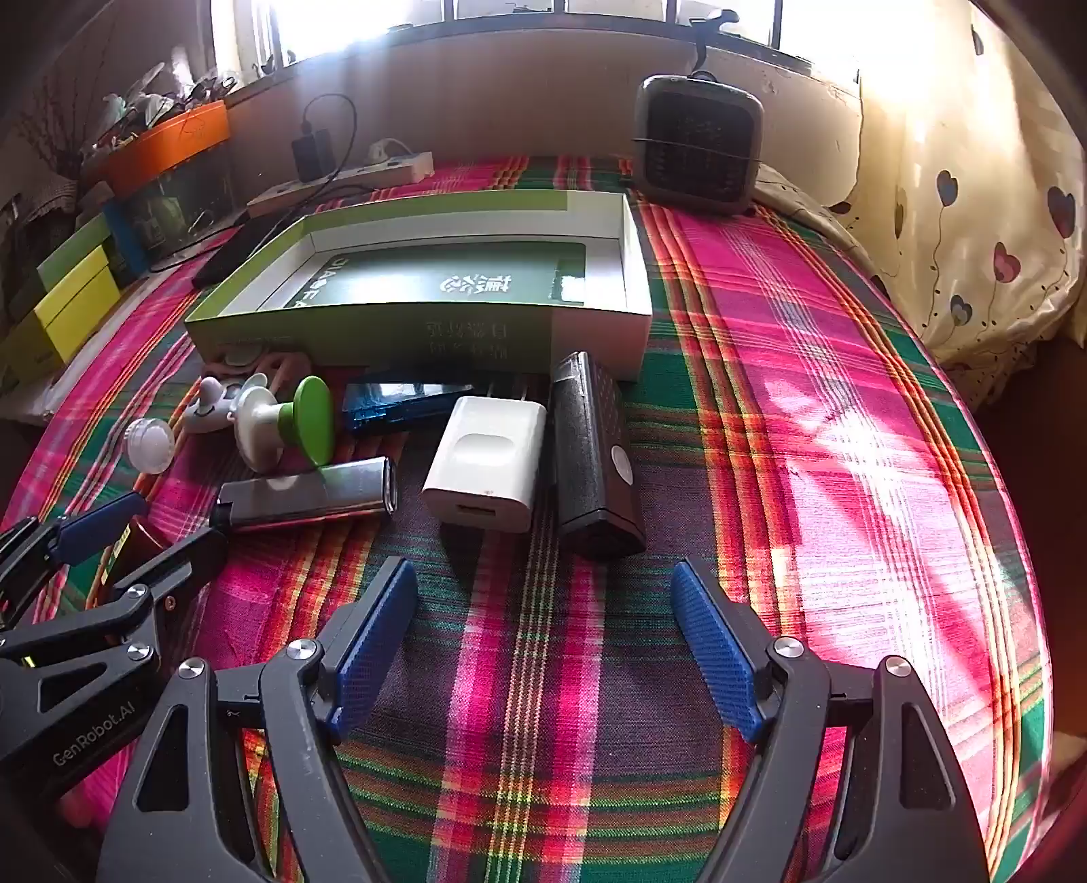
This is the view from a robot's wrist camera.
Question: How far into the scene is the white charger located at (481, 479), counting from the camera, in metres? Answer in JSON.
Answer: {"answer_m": 0.120}

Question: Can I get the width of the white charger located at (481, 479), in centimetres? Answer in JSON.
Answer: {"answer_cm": 3.2}

